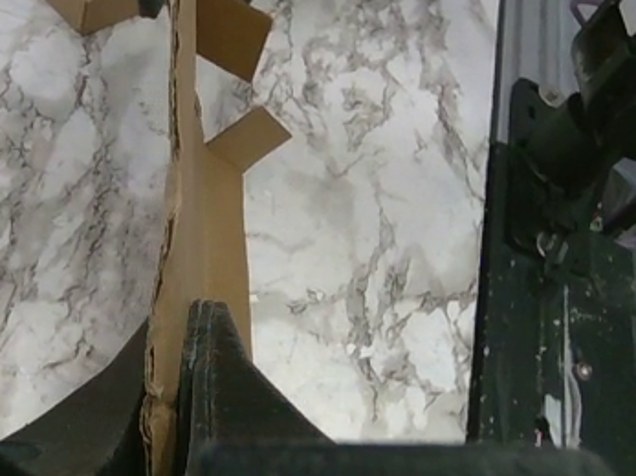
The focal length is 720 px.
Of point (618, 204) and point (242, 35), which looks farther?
point (618, 204)

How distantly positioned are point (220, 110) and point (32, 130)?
0.14m

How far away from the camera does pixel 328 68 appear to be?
1.915 feet

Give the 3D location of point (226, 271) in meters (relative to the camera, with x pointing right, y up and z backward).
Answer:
(-0.055, -0.020, -0.426)

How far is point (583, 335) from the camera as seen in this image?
0.54 m

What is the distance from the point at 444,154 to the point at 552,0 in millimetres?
314

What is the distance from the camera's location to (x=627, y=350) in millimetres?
551

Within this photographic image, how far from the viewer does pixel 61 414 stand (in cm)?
8.5

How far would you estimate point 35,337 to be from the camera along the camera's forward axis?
1.191 ft

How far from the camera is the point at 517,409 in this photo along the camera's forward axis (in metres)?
0.48

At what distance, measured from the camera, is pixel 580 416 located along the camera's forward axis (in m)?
0.50

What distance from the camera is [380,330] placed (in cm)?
46.6

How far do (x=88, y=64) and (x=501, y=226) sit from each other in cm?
32.7

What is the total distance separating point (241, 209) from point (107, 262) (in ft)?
0.31

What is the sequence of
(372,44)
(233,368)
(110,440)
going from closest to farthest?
1. (110,440)
2. (233,368)
3. (372,44)

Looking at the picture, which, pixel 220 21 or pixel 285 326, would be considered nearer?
pixel 220 21

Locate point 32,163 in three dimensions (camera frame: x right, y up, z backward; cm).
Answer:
(-17.3, 4.5, -41.6)

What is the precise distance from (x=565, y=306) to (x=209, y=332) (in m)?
0.47

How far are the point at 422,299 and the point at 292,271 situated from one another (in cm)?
9.5

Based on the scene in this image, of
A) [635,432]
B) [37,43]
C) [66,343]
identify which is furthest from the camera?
[635,432]

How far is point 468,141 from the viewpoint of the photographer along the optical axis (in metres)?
0.61

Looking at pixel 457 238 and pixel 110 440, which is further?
pixel 457 238

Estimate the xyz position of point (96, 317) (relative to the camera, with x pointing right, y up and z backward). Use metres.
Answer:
(-0.122, -0.044, -0.384)
